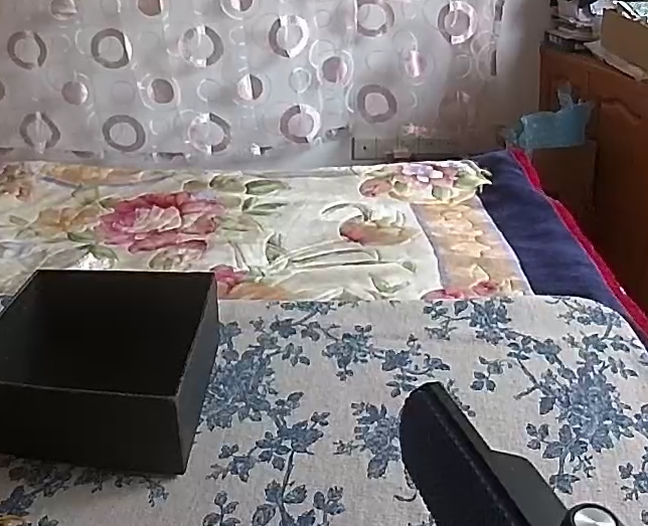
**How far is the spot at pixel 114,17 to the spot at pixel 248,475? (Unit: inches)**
80.5

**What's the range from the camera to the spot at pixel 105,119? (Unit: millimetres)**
2137

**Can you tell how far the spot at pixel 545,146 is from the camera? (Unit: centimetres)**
185.0

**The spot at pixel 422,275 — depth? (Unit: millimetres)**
1099

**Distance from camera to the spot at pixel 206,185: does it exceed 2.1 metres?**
No

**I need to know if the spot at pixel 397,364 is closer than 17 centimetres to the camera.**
No

